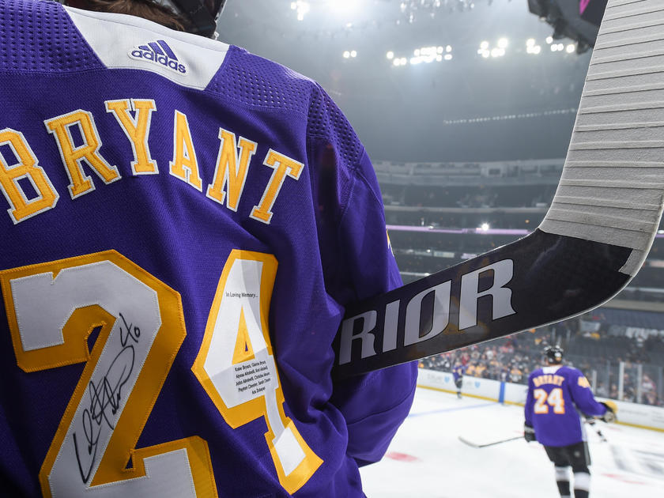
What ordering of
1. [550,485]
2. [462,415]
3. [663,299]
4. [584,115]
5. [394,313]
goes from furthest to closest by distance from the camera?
[663,299] → [462,415] → [550,485] → [394,313] → [584,115]

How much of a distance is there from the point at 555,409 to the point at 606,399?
7.98 m

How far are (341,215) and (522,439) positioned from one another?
24.8 feet

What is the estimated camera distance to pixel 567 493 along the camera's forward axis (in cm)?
451

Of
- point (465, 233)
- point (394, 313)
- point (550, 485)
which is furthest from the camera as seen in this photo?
point (465, 233)

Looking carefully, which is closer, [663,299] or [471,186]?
[663,299]

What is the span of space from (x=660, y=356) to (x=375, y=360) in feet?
53.7

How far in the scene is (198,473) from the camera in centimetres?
44

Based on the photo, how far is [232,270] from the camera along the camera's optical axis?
510 mm

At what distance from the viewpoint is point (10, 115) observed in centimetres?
44

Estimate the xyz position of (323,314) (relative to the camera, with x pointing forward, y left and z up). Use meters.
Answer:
(0.59, 0.01, -0.08)

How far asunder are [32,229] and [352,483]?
51 centimetres

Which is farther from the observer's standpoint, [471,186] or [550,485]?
[471,186]

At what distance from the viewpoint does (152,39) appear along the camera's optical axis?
517 millimetres

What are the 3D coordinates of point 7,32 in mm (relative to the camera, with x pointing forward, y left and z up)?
(461, 333, 222)

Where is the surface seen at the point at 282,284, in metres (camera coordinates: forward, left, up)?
(0.56, 0.06, -0.04)

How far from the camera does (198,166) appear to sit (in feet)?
1.65

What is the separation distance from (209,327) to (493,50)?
2225 centimetres

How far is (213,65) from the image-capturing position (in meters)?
0.55

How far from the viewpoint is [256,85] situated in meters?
0.58

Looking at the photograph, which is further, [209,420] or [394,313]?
[394,313]

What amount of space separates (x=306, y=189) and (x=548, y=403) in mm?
4709

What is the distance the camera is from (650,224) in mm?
450
